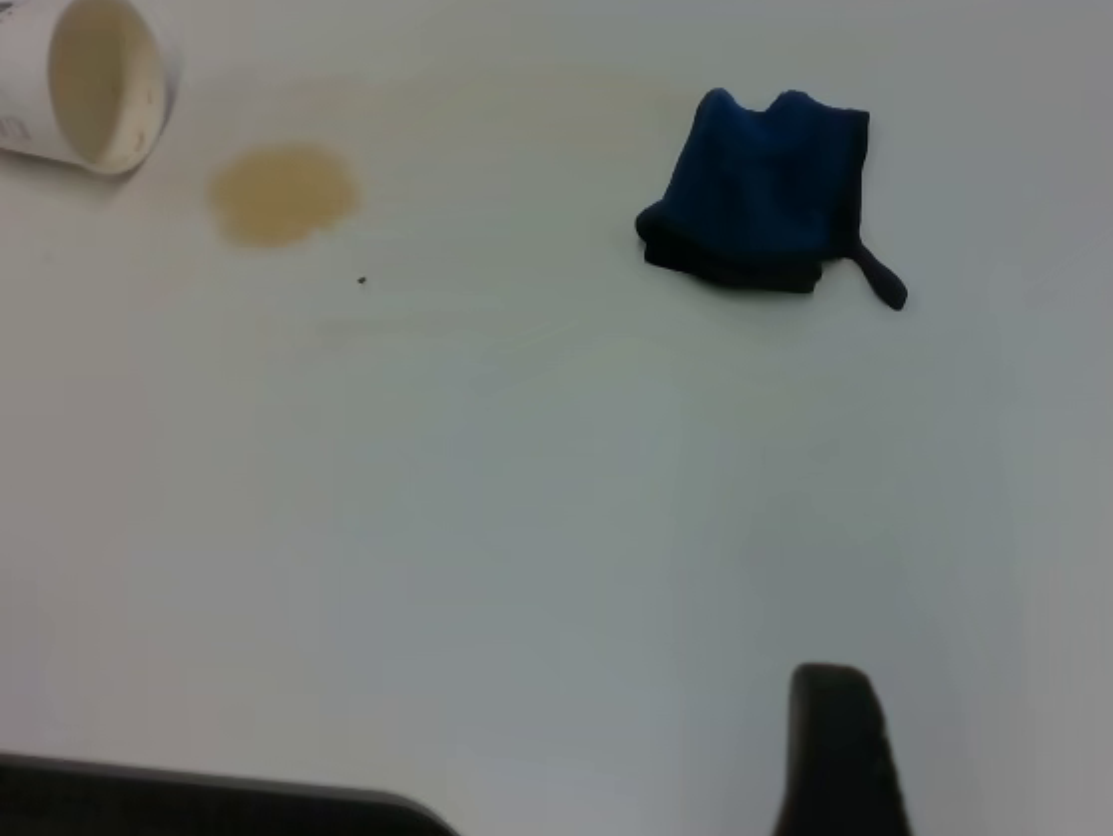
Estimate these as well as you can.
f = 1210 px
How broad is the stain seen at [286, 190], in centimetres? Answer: Best guess: 7 cm.
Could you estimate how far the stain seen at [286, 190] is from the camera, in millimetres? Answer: Depth: 627 mm.
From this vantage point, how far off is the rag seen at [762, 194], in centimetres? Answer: I'd say 61 cm.
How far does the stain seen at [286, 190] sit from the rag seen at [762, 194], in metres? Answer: Somewhere around 0.24 m.
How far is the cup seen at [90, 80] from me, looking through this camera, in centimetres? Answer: Its depth is about 62 cm.
